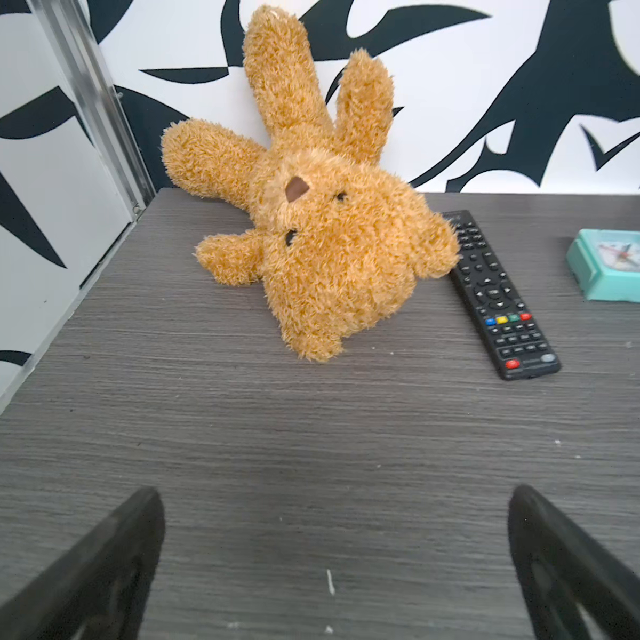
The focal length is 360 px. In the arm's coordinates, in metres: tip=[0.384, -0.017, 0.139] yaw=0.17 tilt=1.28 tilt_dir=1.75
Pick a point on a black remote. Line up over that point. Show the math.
Black remote: pixel (522, 354)
Spot straight below the gripper: (335, 609)
Error right in the picture: about 0.142 m
Error up in the picture: about 0.135 m
Picture right, in the arm's axes = (cos(yaw), sin(yaw)) = (cos(0.17), sin(0.17)) = (0.986, 0.169)
Picture up, in the arm's axes = (-sin(yaw), cos(yaw)) = (-0.169, 0.986)
Move = error right * picture right + error up * picture up = 0.142 * (0.986, 0.169) + 0.135 * (-0.169, 0.986) = (0.117, 0.157) m
Goal = tip + move = (0.384, -0.017) + (0.117, 0.157) = (0.501, 0.140) m
Distance to move = sqrt(0.117^2 + 0.157^2) = 0.196 m
Already lined up (within 0.02 m)? 0.196 >= 0.02, so no
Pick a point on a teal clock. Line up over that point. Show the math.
Teal clock: pixel (622, 268)
Spot straight below the gripper: (335, 609)
Error right in the picture: about 0.244 m
Error up in the picture: about 0.202 m
Picture right, in the arm's axes = (cos(yaw), sin(yaw)) = (cos(0.17), sin(0.17)) = (0.986, 0.169)
Picture up, in the arm's axes = (-sin(yaw), cos(yaw)) = (-0.169, 0.986)
Move = error right * picture right + error up * picture up = 0.244 * (0.986, 0.169) + 0.202 * (-0.169, 0.986) = (0.206, 0.240) m
Goal = tip + move = (0.384, -0.017) + (0.206, 0.240) = (0.590, 0.223) m
Distance to move = sqrt(0.206^2 + 0.240^2) = 0.316 m
Already lined up (within 0.02 m)? 0.316 >= 0.02, so no
